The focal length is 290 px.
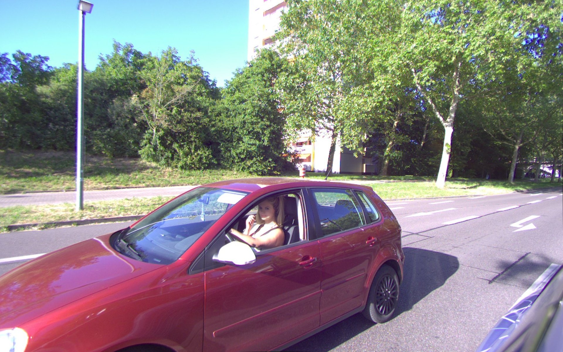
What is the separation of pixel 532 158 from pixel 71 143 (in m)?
91.0

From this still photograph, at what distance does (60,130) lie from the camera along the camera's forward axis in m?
17.8

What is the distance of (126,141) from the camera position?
19427mm

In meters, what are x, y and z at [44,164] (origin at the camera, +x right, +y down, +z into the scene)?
(-12.88, -0.45, 16.09)

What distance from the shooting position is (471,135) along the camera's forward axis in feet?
141

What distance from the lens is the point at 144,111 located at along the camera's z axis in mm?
19607

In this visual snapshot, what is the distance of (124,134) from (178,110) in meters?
4.07

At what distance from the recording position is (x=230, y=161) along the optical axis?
71.4 ft

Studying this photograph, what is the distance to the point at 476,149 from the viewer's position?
49748 mm

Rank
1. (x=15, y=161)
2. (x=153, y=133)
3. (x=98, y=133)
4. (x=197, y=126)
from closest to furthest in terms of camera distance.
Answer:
(x=15, y=161) → (x=98, y=133) → (x=153, y=133) → (x=197, y=126)

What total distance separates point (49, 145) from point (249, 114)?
13127 millimetres

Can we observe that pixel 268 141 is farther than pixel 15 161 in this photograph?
Yes

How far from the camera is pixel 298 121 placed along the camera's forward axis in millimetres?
21225

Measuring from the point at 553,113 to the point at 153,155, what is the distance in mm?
39125

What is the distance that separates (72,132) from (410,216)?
19195mm

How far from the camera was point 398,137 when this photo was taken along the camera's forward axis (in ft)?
112

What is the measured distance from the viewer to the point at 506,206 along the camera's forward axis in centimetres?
1359

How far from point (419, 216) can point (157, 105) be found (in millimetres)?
16755

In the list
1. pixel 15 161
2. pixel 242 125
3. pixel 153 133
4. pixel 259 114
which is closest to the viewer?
pixel 15 161

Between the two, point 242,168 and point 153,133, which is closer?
point 153,133

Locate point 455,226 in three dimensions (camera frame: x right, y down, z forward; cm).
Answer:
(535, 155, 875)

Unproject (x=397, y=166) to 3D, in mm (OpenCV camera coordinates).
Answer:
(15623, -788, 38088)
